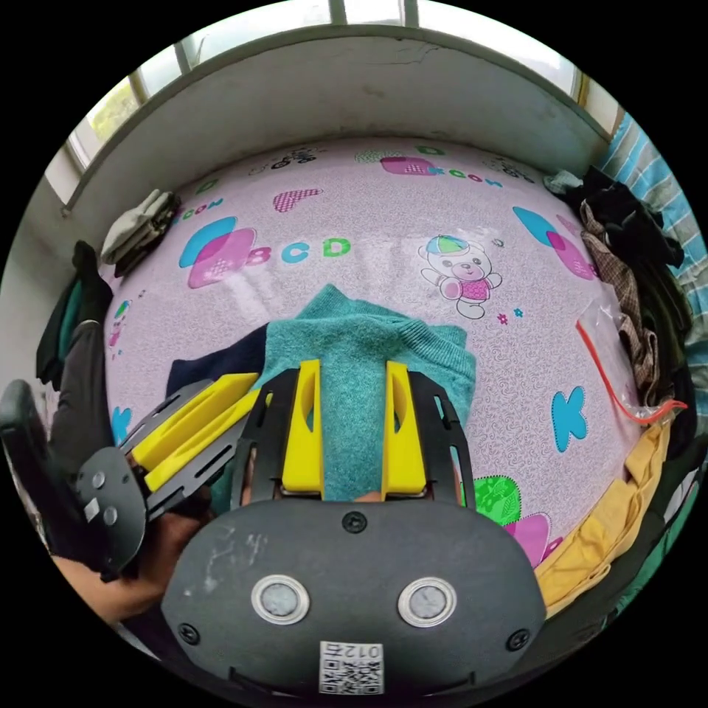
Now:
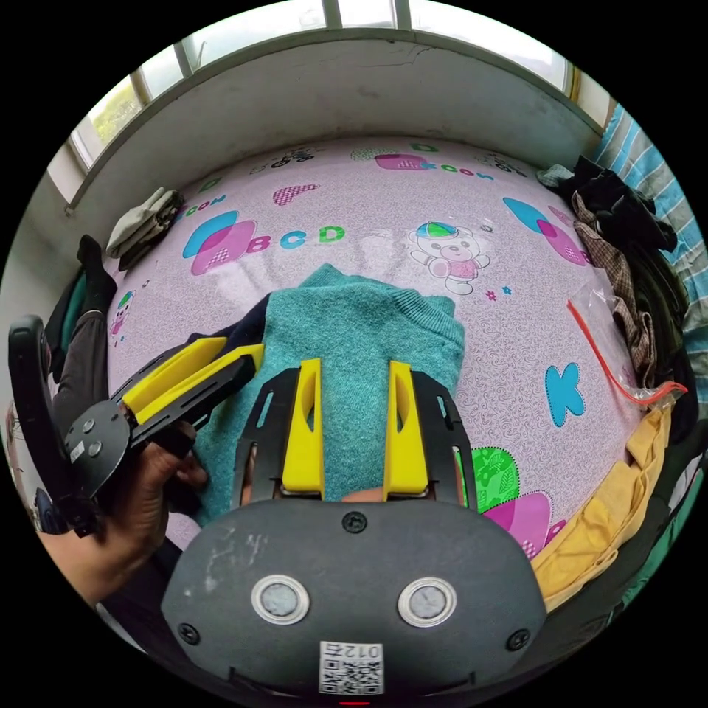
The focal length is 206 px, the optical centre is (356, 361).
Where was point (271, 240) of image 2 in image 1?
[271, 251]
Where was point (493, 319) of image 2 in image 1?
[504, 345]
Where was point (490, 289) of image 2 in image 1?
[502, 312]
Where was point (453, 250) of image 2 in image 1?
[465, 268]
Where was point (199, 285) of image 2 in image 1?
[197, 300]
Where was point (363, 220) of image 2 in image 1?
[370, 232]
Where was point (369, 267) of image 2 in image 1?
[377, 286]
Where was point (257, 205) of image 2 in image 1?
[256, 211]
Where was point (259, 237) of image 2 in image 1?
[259, 248]
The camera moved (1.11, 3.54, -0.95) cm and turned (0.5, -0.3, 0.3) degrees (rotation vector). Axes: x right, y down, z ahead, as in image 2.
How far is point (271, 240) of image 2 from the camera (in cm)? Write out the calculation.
Match in image 1: (271, 251)
Lens distortion: too large to triangulate
Depth by eye ≈ 30.6 cm
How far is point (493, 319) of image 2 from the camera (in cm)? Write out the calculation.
Match in image 1: (504, 345)
Lens distortion: too large to triangulate
Depth by eye ≈ 23.3 cm
